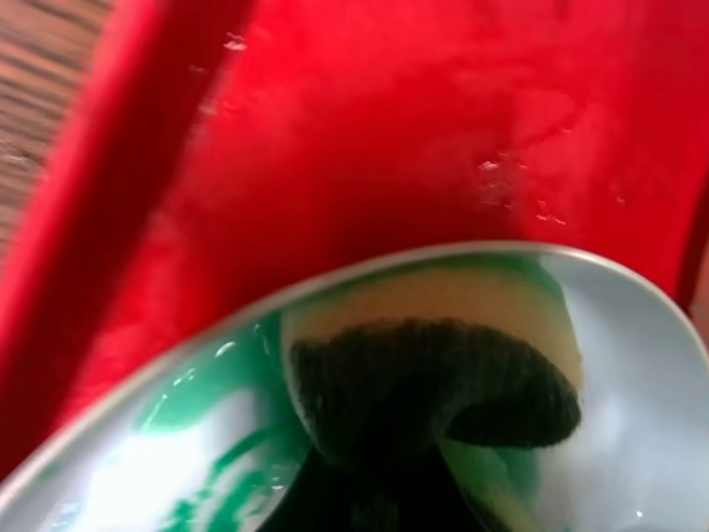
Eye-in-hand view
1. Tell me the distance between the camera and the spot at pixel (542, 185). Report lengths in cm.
10.4 cm from the camera.
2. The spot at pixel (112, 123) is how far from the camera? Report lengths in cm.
The spot at pixel (112, 123) sits about 7.3 cm away.
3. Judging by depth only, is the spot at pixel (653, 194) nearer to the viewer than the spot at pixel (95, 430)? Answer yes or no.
No
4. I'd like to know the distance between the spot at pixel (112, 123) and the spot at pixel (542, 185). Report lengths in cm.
Roughly 8.4 cm.
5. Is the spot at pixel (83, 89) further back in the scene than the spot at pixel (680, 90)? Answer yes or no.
No
